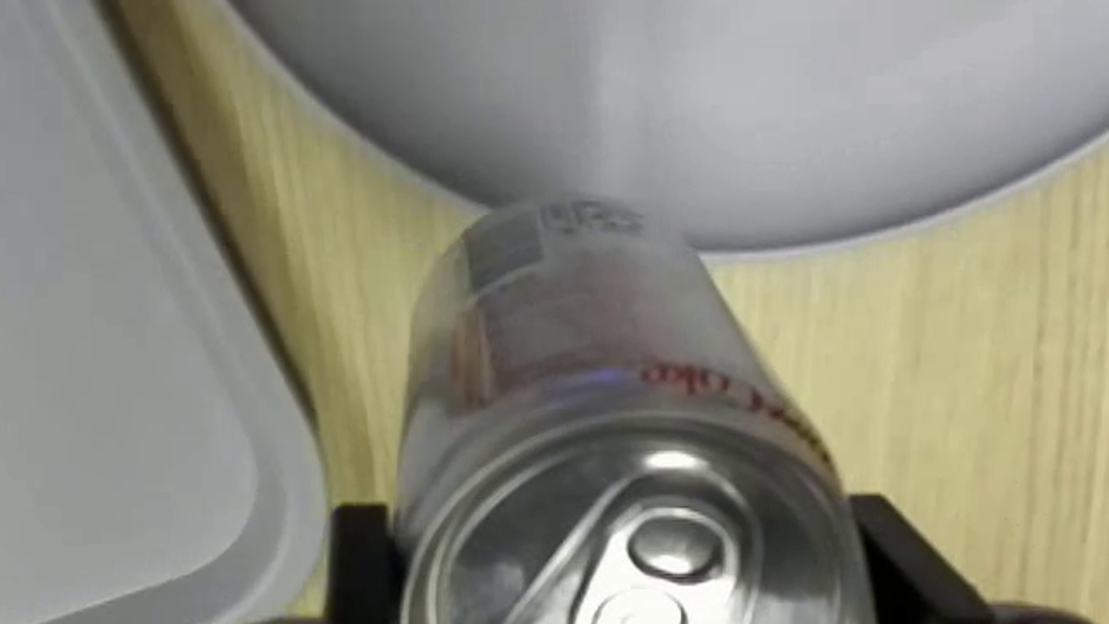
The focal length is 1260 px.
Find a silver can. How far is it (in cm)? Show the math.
Location: (640, 617)
Endpoints: (399, 516), (845, 503)
Size in pixels = √((845 - 399)² + (516 - 503)²) = 446 px
Physical size ≈ 5.1 cm
Depth = focal length × physical size / size in pixels = 1260 × 5.1 / 446 = 14.4 cm
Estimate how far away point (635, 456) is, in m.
0.144
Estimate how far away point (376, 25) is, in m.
0.278
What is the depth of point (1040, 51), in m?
0.274
